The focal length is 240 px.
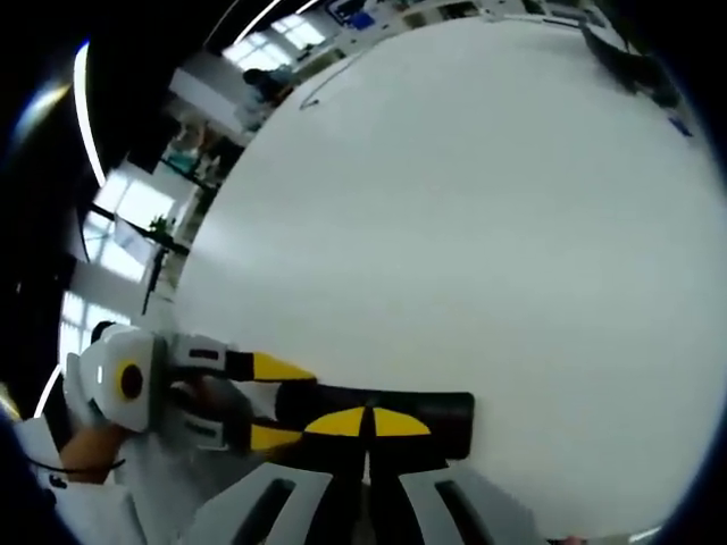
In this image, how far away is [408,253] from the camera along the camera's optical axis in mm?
172

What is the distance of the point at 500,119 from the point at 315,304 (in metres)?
0.254

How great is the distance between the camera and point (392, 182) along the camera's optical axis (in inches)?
8.17

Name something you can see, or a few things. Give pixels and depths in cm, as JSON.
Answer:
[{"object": "remote", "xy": [443, 414], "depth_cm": 10.9}]

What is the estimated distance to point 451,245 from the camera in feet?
0.506

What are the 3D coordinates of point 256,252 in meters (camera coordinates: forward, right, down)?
(0.318, -0.157, -0.057)

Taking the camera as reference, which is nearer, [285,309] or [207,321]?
[285,309]

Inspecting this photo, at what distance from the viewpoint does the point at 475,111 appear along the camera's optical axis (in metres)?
0.179

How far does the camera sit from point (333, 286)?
204mm

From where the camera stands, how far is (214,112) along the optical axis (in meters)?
2.003

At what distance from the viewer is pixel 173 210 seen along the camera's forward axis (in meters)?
2.064

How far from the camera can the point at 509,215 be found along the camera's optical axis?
5.34 inches

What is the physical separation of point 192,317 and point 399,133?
52.0 centimetres

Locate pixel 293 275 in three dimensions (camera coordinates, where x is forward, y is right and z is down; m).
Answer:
(0.242, -0.075, -0.017)

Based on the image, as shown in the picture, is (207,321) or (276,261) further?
(207,321)

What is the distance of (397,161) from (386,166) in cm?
1.2

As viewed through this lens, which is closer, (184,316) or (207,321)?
(207,321)

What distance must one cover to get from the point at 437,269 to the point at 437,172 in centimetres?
9.3
